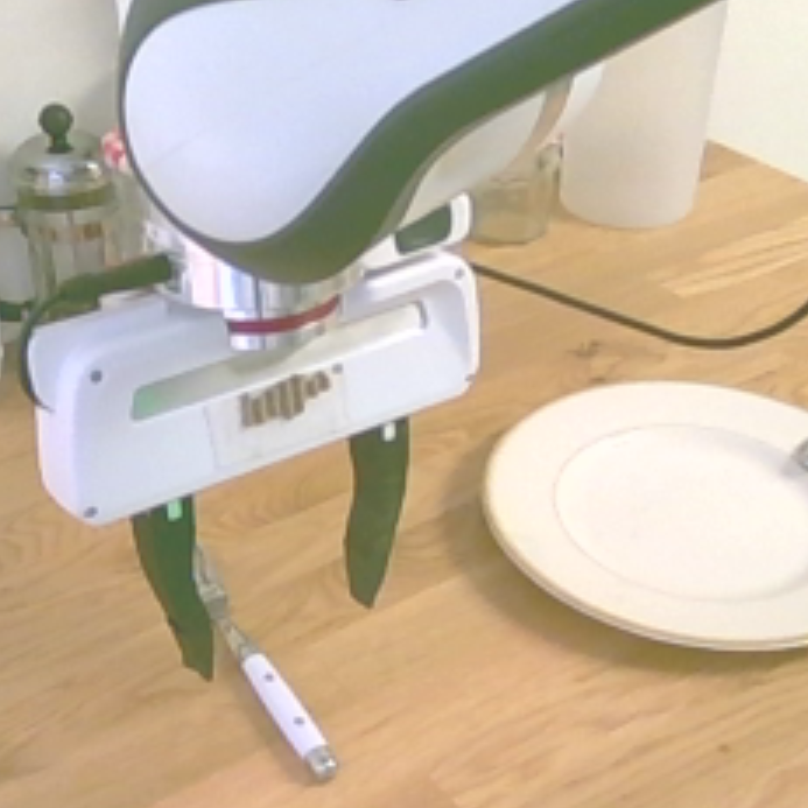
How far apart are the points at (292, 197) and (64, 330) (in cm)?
17.1
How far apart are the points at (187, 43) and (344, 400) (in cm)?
23.6
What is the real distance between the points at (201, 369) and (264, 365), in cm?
2.9
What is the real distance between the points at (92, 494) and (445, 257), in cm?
17.6
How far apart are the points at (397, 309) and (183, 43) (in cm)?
23.0
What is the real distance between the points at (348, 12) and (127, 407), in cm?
21.8
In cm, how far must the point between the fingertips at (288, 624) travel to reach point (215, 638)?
4.8
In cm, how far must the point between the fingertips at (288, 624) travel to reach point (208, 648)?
5.0
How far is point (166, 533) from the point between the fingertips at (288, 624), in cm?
9.9
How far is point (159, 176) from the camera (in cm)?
38.5
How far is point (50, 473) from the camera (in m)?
0.539
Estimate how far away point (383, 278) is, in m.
0.553
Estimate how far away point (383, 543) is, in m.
0.636
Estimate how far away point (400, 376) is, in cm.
59.2
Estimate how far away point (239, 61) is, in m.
0.356
